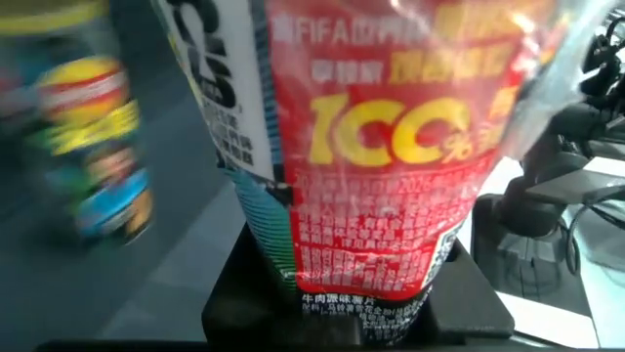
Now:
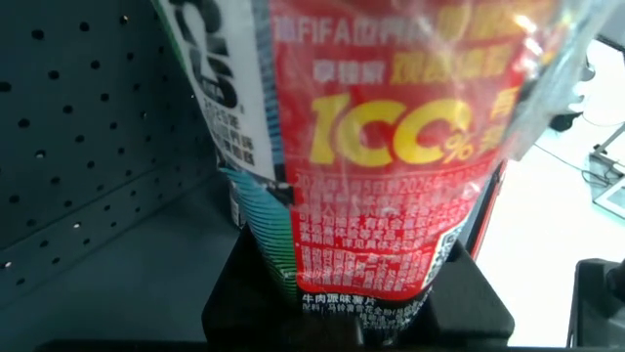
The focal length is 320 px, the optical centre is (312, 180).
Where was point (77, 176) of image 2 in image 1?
out of view
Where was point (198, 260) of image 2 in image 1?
[22, 294]
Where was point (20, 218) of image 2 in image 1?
out of view
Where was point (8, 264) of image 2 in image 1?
out of view
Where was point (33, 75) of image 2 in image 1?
out of view
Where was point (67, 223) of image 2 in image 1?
out of view
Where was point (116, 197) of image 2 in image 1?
out of view
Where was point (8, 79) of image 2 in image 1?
out of view
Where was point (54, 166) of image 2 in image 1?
out of view
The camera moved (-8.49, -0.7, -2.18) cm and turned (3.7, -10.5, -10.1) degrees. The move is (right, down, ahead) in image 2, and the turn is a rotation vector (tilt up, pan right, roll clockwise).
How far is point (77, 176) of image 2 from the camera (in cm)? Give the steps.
In image 1: out of view, so can't triangulate
Depth by eye ≈ 23.8 cm
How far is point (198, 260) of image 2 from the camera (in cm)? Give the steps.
In image 1: (22, 294)
Lens distortion: small
Corrected for the turn = (22, 294) rotated by (-3.7, 10.5, 10.1) degrees = (96, 258)
Parallax in x = 96 − 198 = -102 px
Pixels from centre = 96 − 312 = -216 px
Depth = (focal length × move right − pixels from centre × move ahead) ÷ parallax = (320 × (-8.49) − (-216) × (-2.18)) ÷ (-102) = (-2716.8 − 470.88) ÷ (-102) = -3187.68 ÷ (-102) = 31.3 cm
